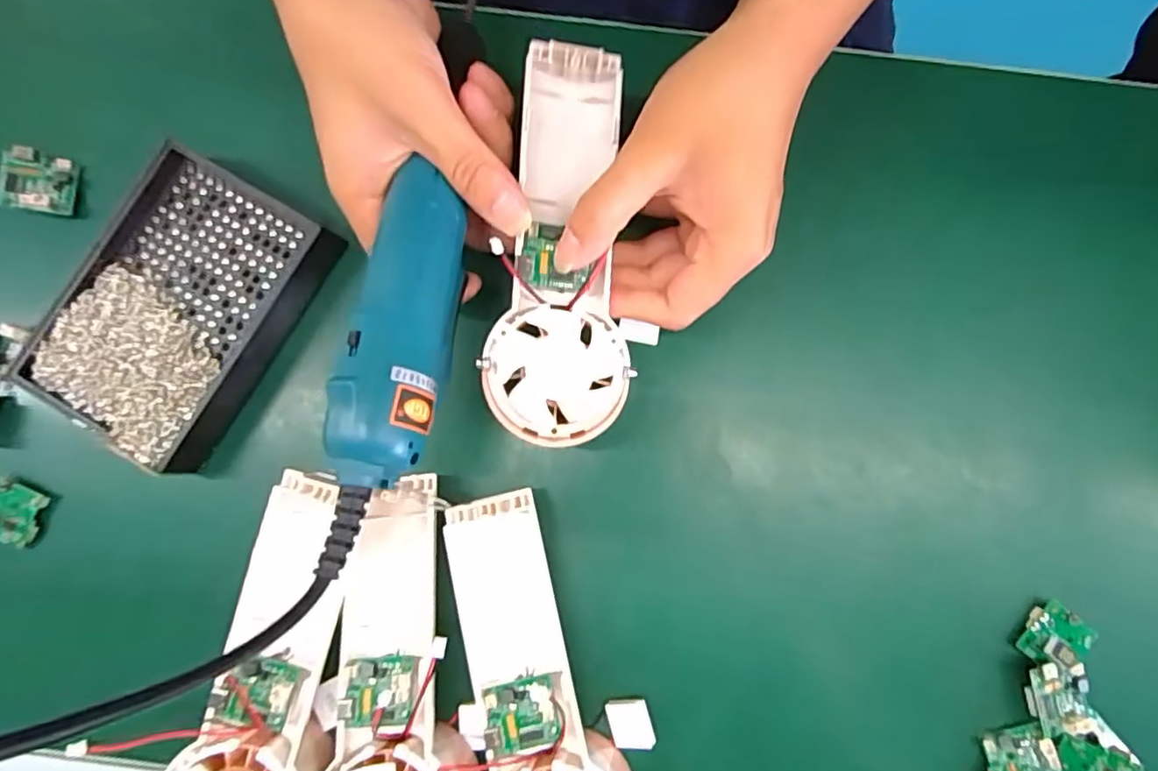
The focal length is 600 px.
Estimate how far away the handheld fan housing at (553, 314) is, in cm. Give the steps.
Edges: (555, 40), (555, 447)
Actual span ≈ 18.2 cm
Span in pixels = 447 - 40 = 407 px
Depth = focal length × actual span / span in pixels = 600 × 18.2 / 407 = 26.8 cm
